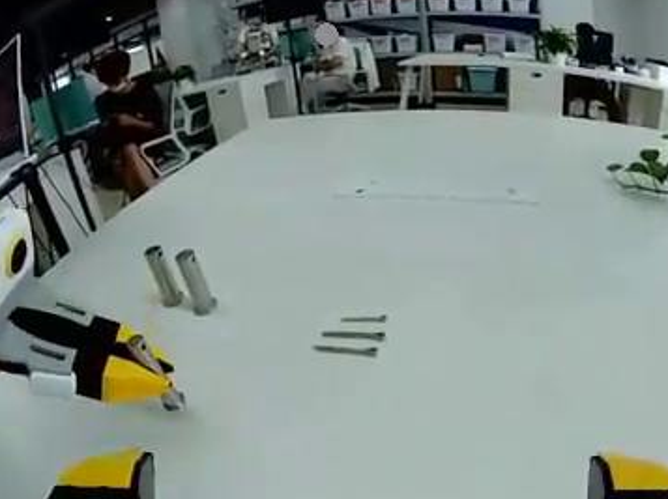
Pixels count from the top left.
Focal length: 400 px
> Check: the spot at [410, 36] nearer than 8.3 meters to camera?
Yes
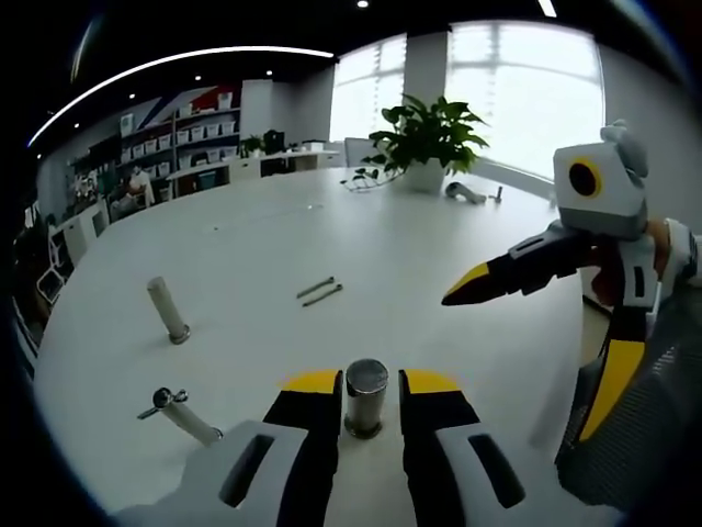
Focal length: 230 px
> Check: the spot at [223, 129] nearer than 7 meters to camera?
Yes
